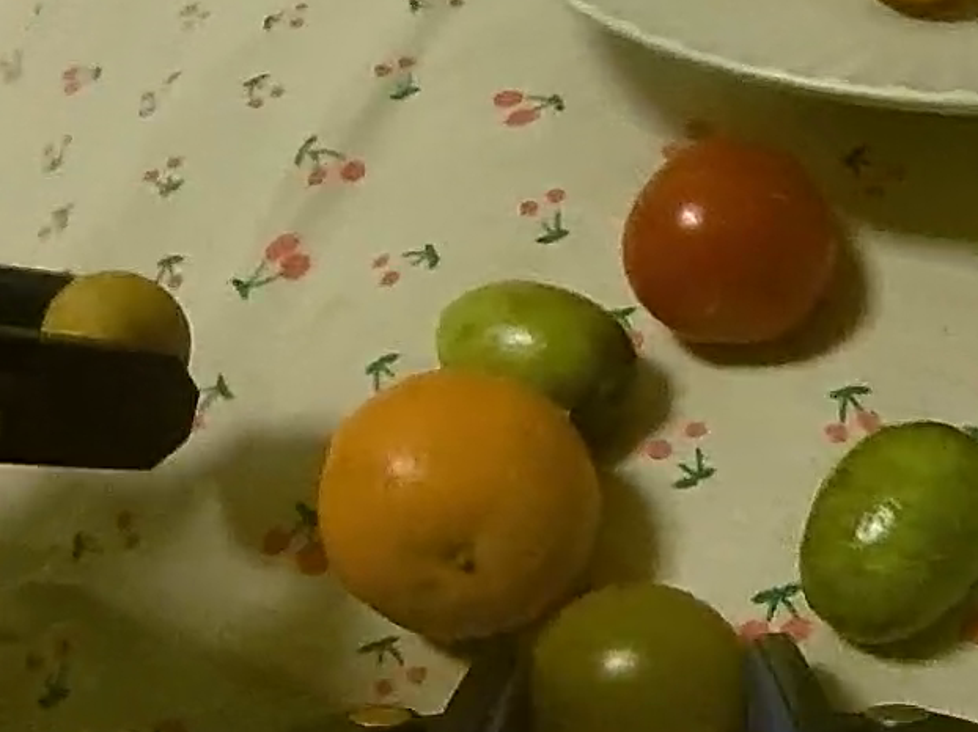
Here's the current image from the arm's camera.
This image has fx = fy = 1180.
Operator: Measuring how far the orange at (453,486) is from the green fruit at (908,520), with the tape's end hooked on the green fruit at (908,520), which way does the tape run across the photo: right or left?
Robot: left
Operator: If I tell you to grab whichever is farther left in the image, which do you take, the green fruit at (908,520) or the orange at (453,486)?
Robot: the orange
Operator: Suppose the picture is shown in a mirror. Does the red tomato at (733,244) then appear on the right?
Robot: no
